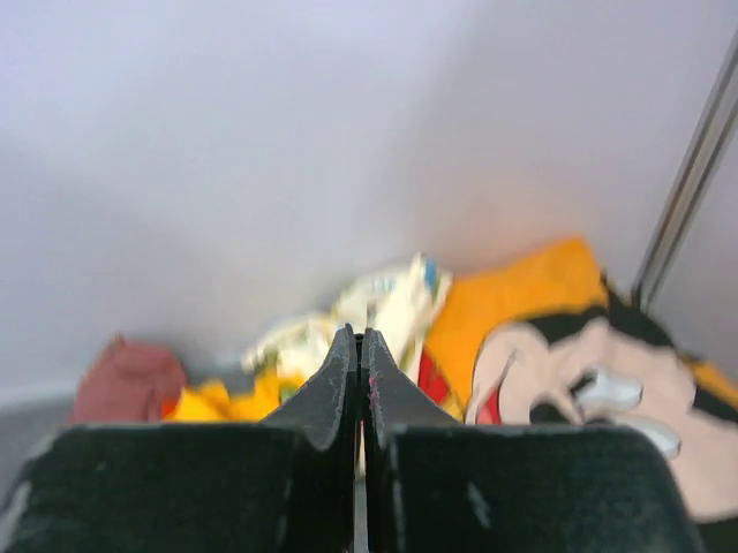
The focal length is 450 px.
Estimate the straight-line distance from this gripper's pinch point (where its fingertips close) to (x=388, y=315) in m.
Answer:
0.380

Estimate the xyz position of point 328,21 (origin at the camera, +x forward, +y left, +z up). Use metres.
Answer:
(0.440, 0.038, 0.252)

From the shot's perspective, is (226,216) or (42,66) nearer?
(42,66)

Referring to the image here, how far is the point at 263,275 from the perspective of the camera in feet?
2.103

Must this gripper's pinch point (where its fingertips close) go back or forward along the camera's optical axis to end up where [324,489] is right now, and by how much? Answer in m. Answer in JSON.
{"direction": "back", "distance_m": 0.098}

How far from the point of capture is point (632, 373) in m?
0.435

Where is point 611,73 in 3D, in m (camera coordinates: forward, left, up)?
(0.499, -0.274, 0.229)

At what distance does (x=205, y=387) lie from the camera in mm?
635

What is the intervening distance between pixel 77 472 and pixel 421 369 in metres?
0.521

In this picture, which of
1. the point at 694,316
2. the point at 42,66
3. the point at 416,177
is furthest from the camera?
the point at 694,316

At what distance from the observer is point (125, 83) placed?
1.489ft

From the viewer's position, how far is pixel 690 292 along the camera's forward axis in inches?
25.23

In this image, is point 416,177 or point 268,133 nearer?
point 268,133

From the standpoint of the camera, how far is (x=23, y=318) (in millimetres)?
636

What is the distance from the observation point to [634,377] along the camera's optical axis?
1.414 ft

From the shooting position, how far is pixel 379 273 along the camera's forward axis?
0.619 meters

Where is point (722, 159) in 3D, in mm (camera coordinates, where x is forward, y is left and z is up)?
(541, -432, 144)

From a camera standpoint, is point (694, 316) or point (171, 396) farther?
point (694, 316)

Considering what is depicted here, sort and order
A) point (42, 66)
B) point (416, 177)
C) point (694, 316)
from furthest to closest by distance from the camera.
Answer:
point (694, 316) > point (416, 177) > point (42, 66)

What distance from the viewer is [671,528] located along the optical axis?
2.9 cm

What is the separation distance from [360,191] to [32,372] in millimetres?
603

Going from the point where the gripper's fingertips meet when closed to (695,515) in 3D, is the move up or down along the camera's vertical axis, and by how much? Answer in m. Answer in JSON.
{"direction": "down", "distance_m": 0.159}

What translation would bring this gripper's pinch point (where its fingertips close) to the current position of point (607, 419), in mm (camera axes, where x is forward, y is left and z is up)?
(251, -217, -107)

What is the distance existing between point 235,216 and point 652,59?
51.4 cm

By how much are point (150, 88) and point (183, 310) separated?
1.059 feet

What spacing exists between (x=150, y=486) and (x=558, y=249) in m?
0.653

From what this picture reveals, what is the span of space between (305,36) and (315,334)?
363 mm
